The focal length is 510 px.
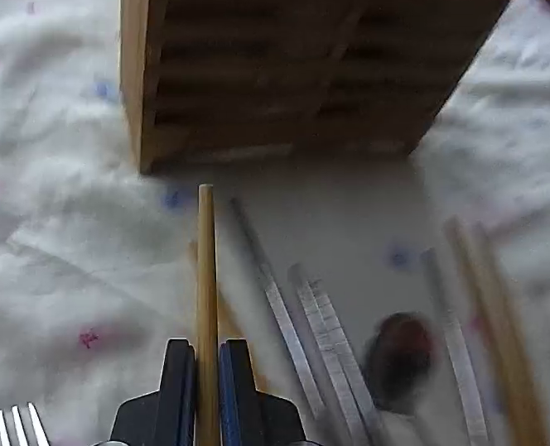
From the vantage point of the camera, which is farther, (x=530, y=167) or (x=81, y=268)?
(x=530, y=167)

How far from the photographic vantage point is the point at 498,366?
0.202 meters

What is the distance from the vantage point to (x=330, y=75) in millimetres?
196

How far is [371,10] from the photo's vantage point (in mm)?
172

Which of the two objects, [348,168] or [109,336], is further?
[348,168]

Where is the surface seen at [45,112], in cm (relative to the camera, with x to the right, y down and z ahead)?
(-10.3, -5.1, 21.1)

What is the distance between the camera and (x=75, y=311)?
0.167m

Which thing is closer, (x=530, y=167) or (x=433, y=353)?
(x=433, y=353)

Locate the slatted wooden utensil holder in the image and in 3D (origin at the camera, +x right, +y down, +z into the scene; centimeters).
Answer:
[282, 31], at (0.4, -6.6, 16.9)

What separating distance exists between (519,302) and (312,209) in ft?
0.366

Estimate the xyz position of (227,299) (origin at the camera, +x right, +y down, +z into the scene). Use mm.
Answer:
(-17, 28, 186)

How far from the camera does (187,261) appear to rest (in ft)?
0.625

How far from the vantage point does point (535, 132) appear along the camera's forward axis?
0.311 meters

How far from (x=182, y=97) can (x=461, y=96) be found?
20.1cm

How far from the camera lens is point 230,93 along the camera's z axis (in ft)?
0.614

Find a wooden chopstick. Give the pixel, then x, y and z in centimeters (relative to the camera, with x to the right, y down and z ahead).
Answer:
(207, 265), at (-2.0, 1.2, 14.8)

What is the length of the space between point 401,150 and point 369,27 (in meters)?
0.092

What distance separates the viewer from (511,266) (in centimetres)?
23.7

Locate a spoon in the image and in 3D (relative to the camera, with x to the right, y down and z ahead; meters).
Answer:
(398, 365), at (0.045, 0.051, 0.176)

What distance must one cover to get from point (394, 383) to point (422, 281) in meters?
0.058
